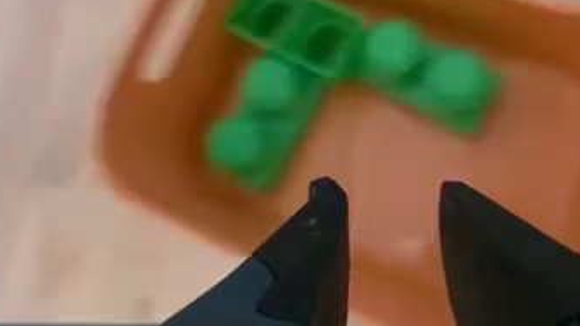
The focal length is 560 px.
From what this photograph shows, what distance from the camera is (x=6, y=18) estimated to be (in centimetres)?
35.9

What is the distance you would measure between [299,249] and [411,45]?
0.584ft

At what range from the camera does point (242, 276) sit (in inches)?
2.83

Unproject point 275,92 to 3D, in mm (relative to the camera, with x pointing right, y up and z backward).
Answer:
(-6, 32, -252)

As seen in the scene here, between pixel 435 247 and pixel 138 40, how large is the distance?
6.29 inches

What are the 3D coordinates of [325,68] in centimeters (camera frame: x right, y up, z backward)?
(1.7, 4.4, -25.5)

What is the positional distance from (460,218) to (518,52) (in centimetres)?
19.4

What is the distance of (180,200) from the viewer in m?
0.258

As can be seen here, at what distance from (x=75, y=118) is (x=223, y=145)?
121mm

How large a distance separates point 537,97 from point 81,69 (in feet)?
0.828

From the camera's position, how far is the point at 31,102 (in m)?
0.341

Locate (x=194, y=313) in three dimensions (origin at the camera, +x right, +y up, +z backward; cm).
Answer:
(-1.0, -1.6, -6.5)

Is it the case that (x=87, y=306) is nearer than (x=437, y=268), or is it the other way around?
(x=437, y=268)

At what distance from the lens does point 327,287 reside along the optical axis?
7.7 centimetres

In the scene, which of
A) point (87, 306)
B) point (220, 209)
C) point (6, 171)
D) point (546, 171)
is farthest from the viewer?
point (6, 171)

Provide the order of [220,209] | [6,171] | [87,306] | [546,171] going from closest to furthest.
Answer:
[546,171], [220,209], [87,306], [6,171]

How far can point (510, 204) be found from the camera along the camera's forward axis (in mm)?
247

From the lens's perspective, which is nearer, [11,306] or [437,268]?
[437,268]

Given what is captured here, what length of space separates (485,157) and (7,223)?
0.263m

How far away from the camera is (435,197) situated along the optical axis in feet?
0.844

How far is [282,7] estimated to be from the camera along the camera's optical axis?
0.264m

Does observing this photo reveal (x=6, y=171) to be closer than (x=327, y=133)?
No

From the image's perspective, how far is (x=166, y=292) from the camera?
295 millimetres
